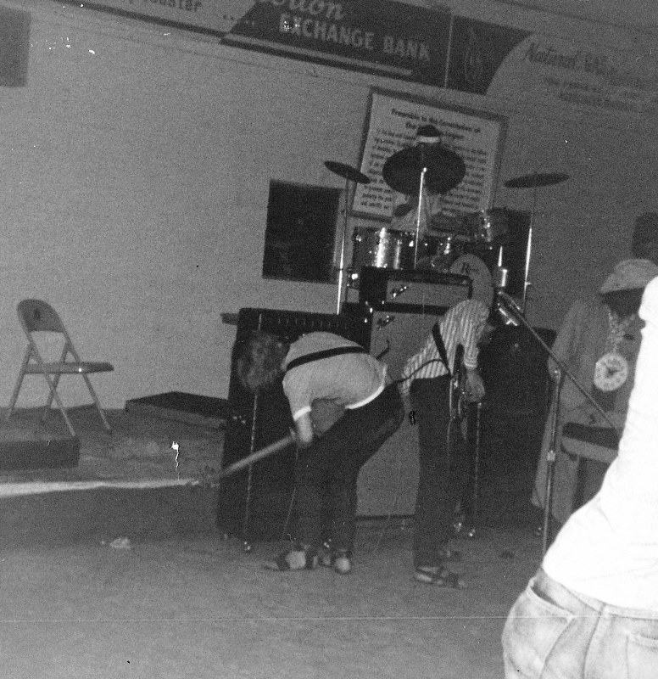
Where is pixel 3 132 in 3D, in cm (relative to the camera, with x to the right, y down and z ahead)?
(-222, -141, 766)

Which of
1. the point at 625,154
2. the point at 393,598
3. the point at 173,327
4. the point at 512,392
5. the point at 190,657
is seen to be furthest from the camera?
the point at 625,154

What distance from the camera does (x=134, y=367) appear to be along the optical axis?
8352 millimetres

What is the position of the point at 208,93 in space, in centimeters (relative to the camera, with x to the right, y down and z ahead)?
(-89, -181, 831)

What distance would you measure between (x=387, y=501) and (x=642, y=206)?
5.49 m

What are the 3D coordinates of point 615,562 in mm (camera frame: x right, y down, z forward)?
(432, 336, 1697)

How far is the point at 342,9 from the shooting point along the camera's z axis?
847 centimetres

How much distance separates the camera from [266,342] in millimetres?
5527

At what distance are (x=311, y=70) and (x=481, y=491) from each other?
12.1 ft

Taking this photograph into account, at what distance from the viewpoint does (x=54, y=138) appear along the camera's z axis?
25.7ft

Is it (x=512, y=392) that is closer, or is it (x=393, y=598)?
(x=393, y=598)

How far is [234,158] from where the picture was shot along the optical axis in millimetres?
8531

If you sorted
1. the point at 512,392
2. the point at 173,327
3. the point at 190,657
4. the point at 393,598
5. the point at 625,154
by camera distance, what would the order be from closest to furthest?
1. the point at 190,657
2. the point at 393,598
3. the point at 512,392
4. the point at 173,327
5. the point at 625,154

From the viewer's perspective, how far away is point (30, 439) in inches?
234

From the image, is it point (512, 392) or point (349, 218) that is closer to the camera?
point (512, 392)

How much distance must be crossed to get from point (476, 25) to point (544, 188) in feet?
5.62

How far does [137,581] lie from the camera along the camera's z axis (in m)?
5.33

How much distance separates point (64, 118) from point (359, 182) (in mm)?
2247

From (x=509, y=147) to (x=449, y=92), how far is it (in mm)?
822

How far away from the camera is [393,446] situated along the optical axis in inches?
256

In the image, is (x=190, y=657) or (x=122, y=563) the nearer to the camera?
(x=190, y=657)

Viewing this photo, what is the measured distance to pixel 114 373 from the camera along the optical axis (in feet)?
27.2

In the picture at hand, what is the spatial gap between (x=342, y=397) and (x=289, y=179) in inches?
144
